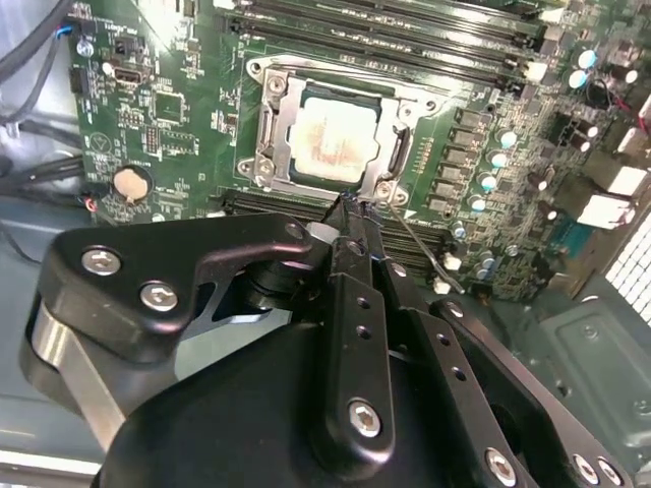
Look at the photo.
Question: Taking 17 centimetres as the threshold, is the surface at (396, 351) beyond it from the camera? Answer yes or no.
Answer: no

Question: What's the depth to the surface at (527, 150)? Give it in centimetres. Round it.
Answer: 23

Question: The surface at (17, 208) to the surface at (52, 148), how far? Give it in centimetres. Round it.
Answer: 5

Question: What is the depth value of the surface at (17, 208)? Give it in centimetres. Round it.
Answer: 26

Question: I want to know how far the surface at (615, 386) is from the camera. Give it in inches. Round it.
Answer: 7

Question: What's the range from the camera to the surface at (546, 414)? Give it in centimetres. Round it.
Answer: 9

